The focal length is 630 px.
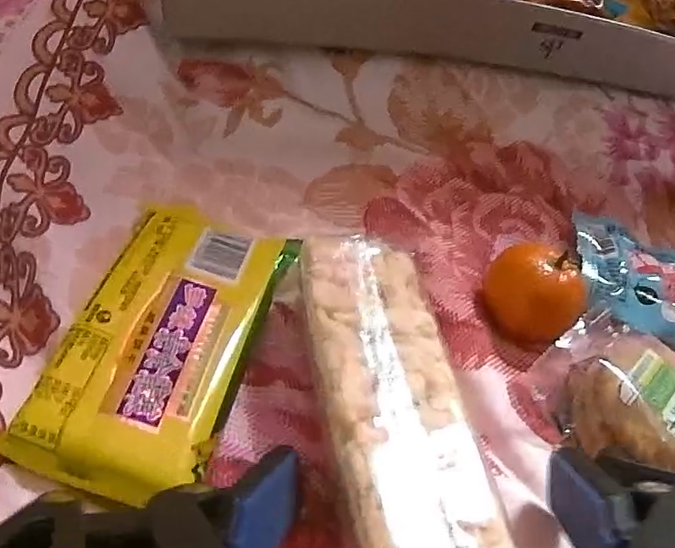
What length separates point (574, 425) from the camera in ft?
0.60

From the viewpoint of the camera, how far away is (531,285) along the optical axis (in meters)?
0.21

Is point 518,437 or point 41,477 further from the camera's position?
point 518,437

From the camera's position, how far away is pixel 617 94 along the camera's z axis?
0.28 meters

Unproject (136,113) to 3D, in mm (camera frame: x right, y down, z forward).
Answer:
(-83, -65, 241)

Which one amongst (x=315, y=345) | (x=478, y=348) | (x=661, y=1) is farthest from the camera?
(x=661, y=1)

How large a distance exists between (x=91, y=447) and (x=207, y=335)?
0.05 metres

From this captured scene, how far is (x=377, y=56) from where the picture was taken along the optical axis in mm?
265

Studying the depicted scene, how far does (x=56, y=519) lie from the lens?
8.5cm

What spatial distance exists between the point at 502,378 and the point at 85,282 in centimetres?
13.8

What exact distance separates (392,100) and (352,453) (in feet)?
0.56

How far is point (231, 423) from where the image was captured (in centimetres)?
17.1

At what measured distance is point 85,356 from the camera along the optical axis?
0.525 feet

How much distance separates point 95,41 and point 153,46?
2.7 centimetres

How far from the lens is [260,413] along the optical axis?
0.18 meters

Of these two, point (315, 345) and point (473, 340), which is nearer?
point (315, 345)

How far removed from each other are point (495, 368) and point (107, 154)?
16.2 centimetres

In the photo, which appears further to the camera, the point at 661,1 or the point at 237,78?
the point at 661,1

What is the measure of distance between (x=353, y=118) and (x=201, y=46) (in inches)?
2.92

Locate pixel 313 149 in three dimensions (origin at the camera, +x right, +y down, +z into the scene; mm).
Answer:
(-10, -50, 252)

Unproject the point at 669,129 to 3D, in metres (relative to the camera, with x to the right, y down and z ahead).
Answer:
(0.161, -0.074, 0.274)

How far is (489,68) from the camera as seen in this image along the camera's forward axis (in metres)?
0.27

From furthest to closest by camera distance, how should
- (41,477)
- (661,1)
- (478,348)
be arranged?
(661,1)
(478,348)
(41,477)
